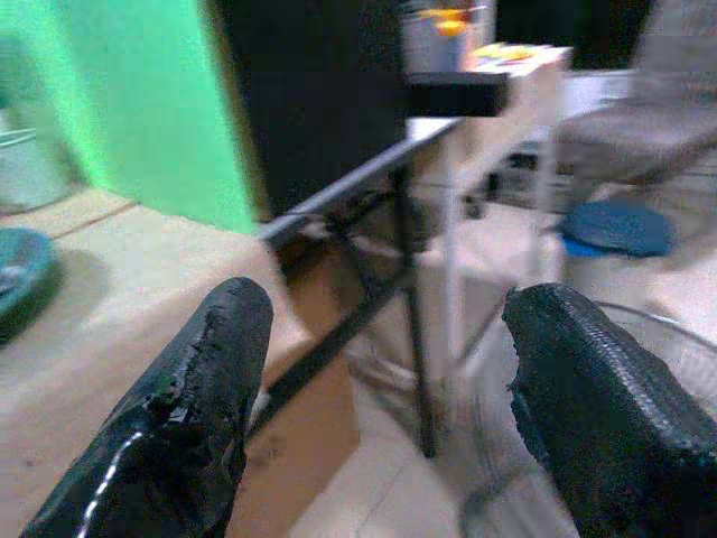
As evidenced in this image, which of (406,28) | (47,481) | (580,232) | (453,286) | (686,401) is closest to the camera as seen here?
(686,401)

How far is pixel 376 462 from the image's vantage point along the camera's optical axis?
92.6 centimetres

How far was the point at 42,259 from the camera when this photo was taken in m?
0.332

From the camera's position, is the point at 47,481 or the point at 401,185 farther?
the point at 401,185

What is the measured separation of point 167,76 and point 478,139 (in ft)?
1.631

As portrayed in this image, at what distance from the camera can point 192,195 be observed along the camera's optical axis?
40.4 cm

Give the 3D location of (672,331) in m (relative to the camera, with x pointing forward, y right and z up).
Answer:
(0.518, 0.363, -0.074)

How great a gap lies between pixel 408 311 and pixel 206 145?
1.557 ft

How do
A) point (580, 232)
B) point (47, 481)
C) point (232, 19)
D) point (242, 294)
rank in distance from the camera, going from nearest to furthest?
1. point (242, 294)
2. point (47, 481)
3. point (232, 19)
4. point (580, 232)

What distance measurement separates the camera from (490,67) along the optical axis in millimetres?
809

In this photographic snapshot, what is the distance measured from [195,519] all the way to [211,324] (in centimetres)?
2.9

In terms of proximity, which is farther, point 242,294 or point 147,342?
point 147,342

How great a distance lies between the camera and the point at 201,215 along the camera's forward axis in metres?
0.412

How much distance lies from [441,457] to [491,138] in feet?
2.034

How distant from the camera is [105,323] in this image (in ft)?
0.988

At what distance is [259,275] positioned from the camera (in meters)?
0.367

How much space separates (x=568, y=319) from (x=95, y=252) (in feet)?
1.370

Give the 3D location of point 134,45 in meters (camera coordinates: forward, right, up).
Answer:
(0.348, -0.172, 0.171)

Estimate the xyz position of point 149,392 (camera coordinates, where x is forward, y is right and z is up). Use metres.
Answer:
(0.062, -0.028, -0.017)

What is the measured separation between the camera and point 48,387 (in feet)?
0.861

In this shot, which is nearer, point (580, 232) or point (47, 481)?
point (47, 481)

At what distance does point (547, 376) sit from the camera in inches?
3.24

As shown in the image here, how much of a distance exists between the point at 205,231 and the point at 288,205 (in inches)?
3.01
